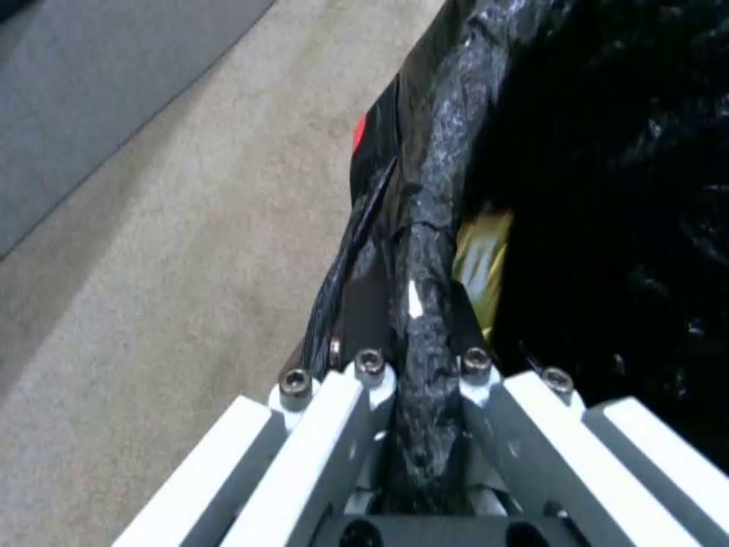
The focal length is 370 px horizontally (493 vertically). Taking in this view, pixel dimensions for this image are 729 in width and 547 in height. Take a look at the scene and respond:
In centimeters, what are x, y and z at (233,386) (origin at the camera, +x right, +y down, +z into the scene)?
(-14.7, 9.5, 41.5)

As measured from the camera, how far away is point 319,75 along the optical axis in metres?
0.654

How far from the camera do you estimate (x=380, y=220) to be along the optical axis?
13.5 centimetres

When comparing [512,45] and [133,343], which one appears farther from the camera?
[133,343]

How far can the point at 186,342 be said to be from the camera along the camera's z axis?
17.04 inches

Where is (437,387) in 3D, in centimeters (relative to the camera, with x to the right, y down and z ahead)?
(1.8, 2.1, 9.0)

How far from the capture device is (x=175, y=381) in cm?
41.2

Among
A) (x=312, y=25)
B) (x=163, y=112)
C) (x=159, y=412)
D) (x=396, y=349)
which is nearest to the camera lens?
(x=396, y=349)

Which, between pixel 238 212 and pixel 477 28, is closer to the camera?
pixel 477 28

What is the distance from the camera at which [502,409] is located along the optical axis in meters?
0.084

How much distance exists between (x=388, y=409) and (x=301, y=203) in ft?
1.507

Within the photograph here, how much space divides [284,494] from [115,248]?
52.4 centimetres

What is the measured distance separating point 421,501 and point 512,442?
24mm

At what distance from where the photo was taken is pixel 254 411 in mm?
82

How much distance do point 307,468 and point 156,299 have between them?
45.7 centimetres

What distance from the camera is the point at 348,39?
27.64 inches

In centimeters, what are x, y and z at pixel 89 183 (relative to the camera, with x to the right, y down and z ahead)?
(-39.1, -9.6, 52.0)

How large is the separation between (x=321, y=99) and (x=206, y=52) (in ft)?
0.667

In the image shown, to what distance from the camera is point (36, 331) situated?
0.427 m

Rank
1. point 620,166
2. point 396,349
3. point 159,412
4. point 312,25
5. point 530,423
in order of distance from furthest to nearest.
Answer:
1. point 312,25
2. point 159,412
3. point 620,166
4. point 396,349
5. point 530,423

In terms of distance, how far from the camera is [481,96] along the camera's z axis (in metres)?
0.110

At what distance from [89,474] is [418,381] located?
16.64 inches

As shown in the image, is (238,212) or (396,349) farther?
(238,212)
